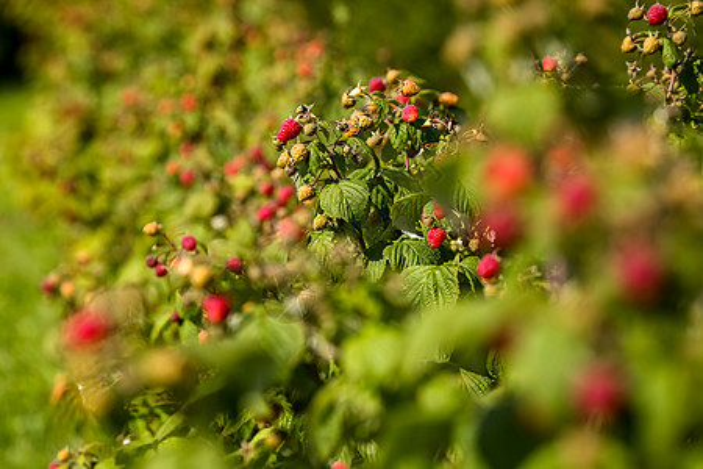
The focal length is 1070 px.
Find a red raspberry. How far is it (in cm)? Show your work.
Location: (639, 272)
Edges: (635, 241), (644, 304)
Apparent size = √((644 - 635)² + (304 - 241)²) = 64 px
Physical size ≈ 2.5 cm
Depth = focal length · physical size / apparent size = 1070 · 2.5 / 64 = 41.8 cm
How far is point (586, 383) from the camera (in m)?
0.427
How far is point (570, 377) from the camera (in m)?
0.426
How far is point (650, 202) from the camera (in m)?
0.423
